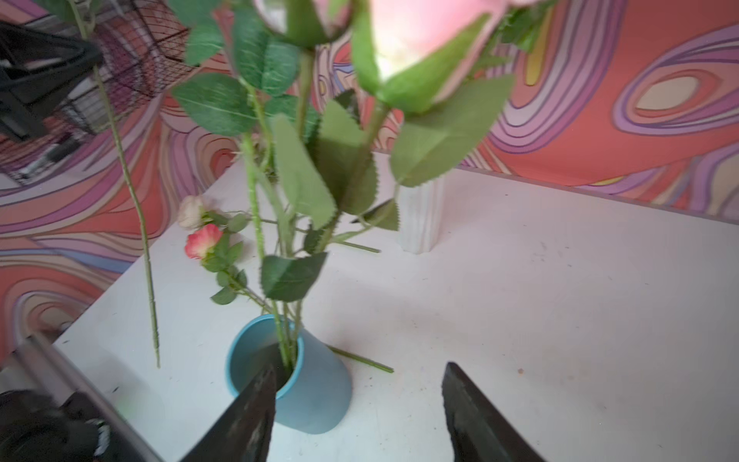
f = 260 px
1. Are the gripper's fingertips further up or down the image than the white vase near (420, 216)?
down
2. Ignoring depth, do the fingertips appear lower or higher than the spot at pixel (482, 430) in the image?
higher
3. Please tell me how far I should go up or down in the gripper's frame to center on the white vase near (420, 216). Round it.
down: 9 centimetres
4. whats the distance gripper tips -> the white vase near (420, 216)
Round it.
37 centimetres
